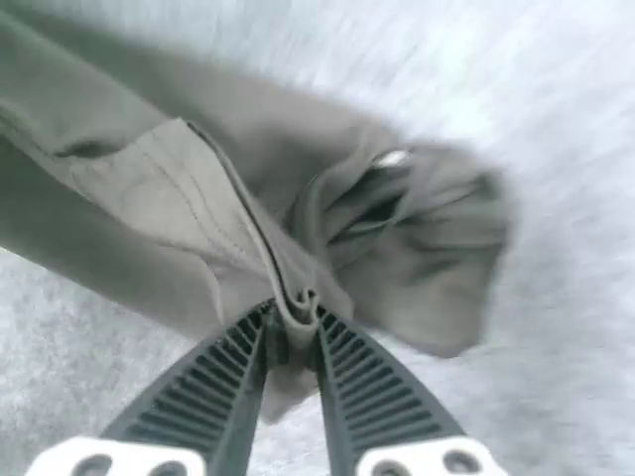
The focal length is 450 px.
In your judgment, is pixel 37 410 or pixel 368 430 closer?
pixel 368 430

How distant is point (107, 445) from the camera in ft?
0.234

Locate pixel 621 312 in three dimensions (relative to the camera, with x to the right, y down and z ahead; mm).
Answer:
(173, 44, 264)

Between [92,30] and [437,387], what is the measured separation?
26.3 centimetres

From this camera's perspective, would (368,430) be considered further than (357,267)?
No

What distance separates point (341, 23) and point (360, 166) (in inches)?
3.06

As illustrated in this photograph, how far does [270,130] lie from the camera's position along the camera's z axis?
0.714ft

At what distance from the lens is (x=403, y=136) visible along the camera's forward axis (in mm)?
241

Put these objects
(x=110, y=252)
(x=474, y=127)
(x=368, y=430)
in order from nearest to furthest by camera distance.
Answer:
(x=368, y=430) < (x=110, y=252) < (x=474, y=127)

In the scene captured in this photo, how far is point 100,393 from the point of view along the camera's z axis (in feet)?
0.787

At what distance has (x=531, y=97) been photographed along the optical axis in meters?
0.247

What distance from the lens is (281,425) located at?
251mm

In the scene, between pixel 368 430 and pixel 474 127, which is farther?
pixel 474 127

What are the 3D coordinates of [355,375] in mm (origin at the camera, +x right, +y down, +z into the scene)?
(6, 31, 101)

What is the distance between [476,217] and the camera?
9.03 inches

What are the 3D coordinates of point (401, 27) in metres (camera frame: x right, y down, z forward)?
(0.039, -0.111, 0.237)

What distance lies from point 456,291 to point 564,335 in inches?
3.27

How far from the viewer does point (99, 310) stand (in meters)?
0.236

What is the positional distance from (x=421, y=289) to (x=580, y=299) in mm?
104

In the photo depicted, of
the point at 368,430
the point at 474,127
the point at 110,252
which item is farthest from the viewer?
the point at 474,127

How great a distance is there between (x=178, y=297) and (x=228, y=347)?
4.99 inches

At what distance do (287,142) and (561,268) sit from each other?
6.76 inches

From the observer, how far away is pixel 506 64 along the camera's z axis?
0.244 meters
